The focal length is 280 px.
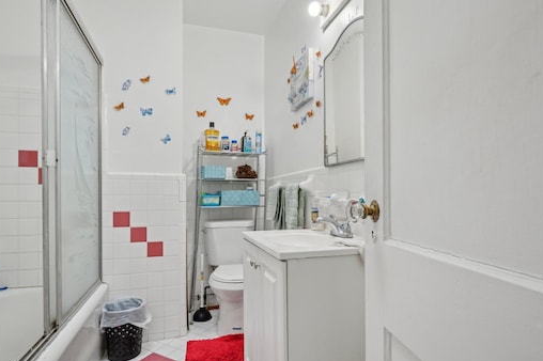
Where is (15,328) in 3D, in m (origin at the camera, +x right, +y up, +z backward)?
(-1.31, -0.76, -1.36)

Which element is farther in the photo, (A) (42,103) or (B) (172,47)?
(B) (172,47)

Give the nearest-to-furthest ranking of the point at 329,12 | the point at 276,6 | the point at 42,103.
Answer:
the point at 42,103 → the point at 329,12 → the point at 276,6

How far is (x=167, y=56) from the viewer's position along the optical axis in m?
2.12

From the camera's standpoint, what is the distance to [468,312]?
0.42 meters

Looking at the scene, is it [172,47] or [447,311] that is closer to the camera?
[447,311]

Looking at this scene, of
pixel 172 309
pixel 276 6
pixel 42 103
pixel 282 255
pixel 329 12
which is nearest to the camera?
pixel 282 255

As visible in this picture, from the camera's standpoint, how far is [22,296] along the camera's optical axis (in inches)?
59.2

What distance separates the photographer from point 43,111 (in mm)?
1247

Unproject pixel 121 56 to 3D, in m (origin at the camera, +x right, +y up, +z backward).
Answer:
(-1.08, 0.89, -2.04)

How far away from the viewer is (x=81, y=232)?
1.55 meters

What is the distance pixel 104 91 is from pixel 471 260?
2.26 meters

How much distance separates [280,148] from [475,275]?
1.96 meters

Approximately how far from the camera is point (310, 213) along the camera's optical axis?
1.68 meters

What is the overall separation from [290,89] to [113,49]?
50.9 inches

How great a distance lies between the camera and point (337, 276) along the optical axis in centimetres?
97

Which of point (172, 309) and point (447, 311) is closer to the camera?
point (447, 311)

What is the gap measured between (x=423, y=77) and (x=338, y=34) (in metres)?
1.12

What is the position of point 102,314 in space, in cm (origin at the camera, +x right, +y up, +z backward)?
(-105, -83, -167)

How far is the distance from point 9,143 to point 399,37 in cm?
208

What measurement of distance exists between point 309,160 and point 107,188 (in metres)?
1.40

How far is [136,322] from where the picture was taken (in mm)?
1709

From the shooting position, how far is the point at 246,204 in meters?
2.36
